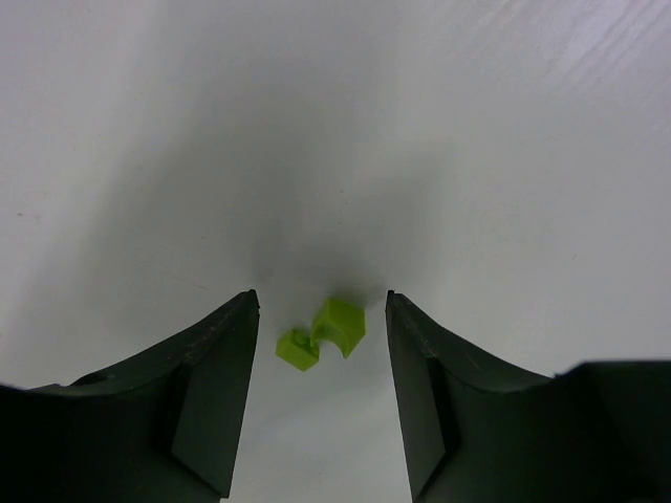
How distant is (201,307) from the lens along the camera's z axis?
0.16 m

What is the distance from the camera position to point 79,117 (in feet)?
0.40

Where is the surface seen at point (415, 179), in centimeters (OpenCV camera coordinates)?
(2.4, -2.3, 13.1)

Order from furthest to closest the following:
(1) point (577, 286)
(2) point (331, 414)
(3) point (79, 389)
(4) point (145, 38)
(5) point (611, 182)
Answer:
(2) point (331, 414)
(1) point (577, 286)
(5) point (611, 182)
(4) point (145, 38)
(3) point (79, 389)

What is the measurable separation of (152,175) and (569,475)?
131mm

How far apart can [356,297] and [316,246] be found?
2.7 cm

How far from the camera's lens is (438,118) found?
4.74 inches

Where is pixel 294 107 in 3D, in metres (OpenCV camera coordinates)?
(-0.013, -0.042, 0.119)

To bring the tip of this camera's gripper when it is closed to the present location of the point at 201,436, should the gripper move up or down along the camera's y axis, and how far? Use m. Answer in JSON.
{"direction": "down", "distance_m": 0.023}

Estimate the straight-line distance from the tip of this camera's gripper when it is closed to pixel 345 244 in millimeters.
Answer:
23

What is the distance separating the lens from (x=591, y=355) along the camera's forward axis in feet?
0.57

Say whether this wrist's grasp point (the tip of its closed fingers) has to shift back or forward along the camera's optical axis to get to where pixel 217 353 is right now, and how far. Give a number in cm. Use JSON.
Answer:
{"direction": "back", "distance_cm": 4.5}

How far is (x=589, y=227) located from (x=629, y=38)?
2.32 inches

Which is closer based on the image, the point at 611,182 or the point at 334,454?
the point at 611,182

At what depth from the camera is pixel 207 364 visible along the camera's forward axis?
0.10m

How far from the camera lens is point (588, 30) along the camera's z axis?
4.23 inches

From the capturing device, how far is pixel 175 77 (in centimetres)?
11.4

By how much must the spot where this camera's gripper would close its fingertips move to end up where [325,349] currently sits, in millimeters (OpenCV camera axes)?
(1, 23, 24)

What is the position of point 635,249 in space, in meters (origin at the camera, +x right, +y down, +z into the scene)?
(0.106, -0.001, 0.145)

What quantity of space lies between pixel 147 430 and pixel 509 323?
0.14 metres

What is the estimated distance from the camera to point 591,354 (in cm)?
17.4

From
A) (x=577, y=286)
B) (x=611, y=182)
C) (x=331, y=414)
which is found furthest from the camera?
(x=331, y=414)

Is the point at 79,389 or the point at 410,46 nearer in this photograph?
the point at 79,389

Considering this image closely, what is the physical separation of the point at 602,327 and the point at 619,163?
72 mm

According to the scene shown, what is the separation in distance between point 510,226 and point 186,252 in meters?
0.11

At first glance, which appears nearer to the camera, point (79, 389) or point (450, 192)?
point (79, 389)

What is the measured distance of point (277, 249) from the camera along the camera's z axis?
14.6 cm
